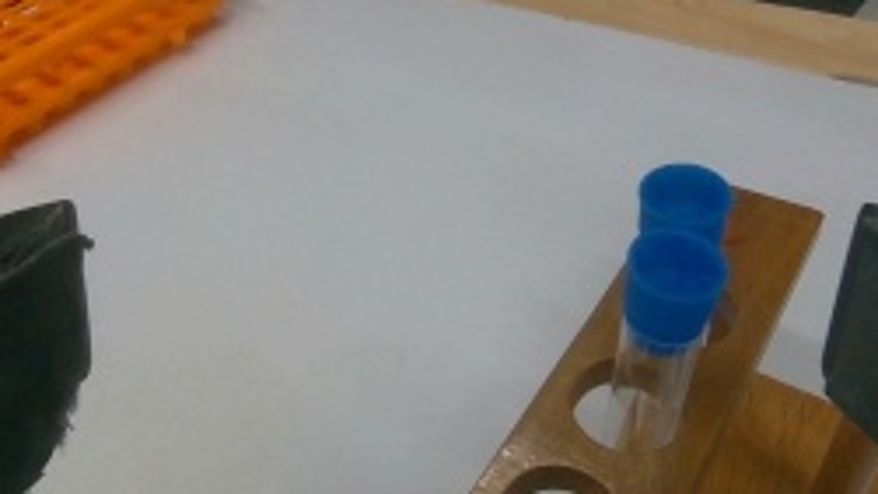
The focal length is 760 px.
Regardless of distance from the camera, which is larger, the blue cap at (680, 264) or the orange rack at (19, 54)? The orange rack
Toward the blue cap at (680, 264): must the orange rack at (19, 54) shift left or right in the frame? Right
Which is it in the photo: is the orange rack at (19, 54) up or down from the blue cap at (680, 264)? Up
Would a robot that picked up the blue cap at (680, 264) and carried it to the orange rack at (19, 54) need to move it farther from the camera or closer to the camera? Farther
